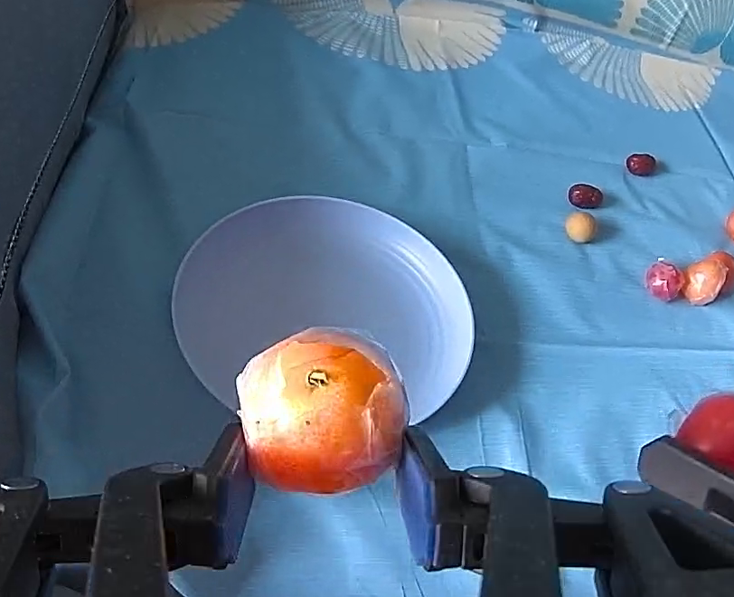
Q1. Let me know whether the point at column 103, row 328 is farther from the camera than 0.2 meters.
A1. yes

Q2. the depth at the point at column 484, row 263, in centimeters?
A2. It's roughly 52.0 centimeters from the lens.

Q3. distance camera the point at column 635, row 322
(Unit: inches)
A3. It's about 19.9 inches away.

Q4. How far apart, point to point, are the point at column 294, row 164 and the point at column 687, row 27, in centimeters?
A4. That's roughly 57.8 centimeters.

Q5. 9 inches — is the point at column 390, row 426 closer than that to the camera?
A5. yes

